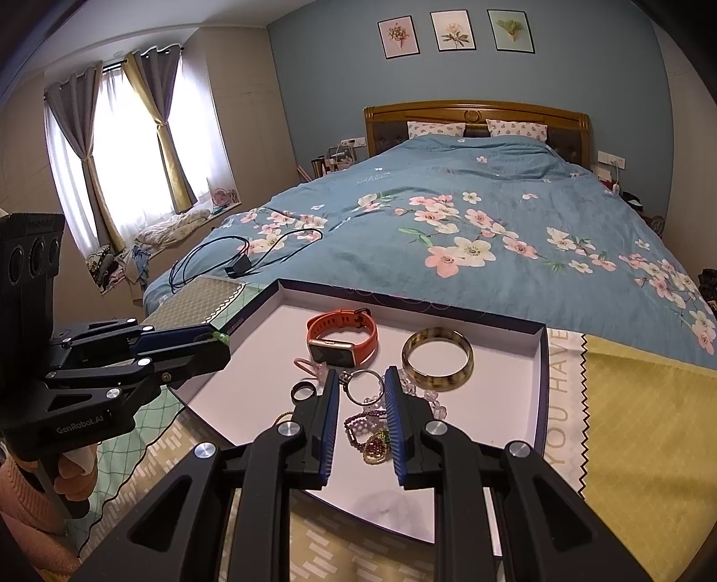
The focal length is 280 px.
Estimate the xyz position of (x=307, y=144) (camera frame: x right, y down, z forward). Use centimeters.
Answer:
(-54.7, -171.3, 243.9)

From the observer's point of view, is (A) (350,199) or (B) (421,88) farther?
(B) (421,88)

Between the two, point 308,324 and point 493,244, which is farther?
point 493,244

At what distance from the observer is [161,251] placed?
165.9cm

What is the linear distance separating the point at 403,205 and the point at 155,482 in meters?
0.720

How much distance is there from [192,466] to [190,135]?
283.9cm

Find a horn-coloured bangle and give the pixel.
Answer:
(437, 382)

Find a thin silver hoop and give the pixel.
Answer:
(365, 387)

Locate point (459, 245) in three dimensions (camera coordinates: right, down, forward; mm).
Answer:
(194, -126, 502)

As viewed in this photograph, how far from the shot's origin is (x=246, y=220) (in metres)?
1.008

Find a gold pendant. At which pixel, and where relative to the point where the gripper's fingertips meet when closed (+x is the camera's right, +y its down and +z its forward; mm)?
(375, 445), offset (10, 59, 47)

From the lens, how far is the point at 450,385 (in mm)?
205

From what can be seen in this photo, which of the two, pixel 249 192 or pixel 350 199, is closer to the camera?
pixel 350 199

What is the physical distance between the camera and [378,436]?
0.180m

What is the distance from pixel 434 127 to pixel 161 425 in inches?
83.84

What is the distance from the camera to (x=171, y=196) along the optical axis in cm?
190.0

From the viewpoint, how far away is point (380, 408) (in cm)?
20.1

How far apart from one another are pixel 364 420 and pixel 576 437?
168 millimetres

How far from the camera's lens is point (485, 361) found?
219 millimetres

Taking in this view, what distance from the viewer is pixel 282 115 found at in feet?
7.391

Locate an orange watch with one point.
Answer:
(342, 334)

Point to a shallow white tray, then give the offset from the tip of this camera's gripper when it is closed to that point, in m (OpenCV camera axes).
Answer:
[540,381], offset (0.137, 0.018, 0.043)
